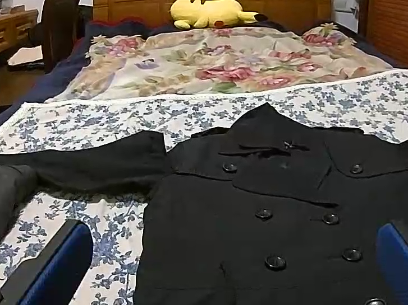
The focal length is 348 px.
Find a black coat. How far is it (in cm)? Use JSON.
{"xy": [288, 256], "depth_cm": 37.0}
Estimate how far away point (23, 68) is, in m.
1.381
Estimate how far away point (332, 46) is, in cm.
156.3
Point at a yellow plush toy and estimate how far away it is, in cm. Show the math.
Location: (209, 9)
Edges: (169, 12), (243, 7)
Apparent size = √((243 − 169)² + (12 − 7)²) = 74 px
Actual size ≈ 37.6 cm
Distance = focal length × actual size / apparent size = 348 × 37.6 / 74 = 176.8 cm
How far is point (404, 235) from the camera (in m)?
0.098
